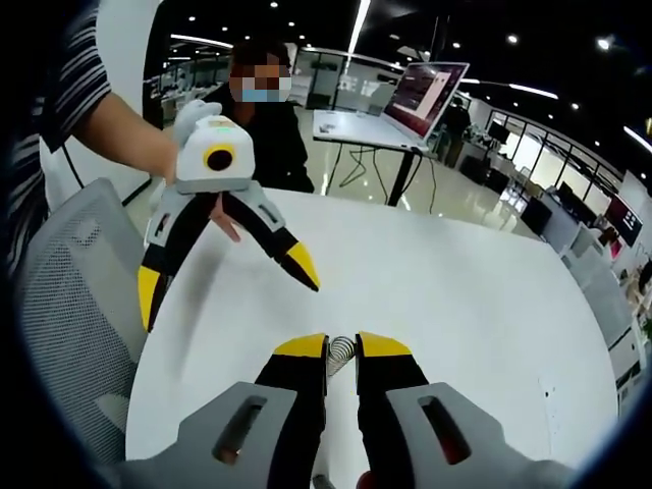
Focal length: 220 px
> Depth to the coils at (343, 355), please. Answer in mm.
roughly 112 mm
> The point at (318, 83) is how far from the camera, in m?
roughly 3.961 m
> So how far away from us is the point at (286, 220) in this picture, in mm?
roughly 386 mm
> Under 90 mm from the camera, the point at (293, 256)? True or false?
false
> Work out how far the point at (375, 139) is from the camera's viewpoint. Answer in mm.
roughly 426 mm
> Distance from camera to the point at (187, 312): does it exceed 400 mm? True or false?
false
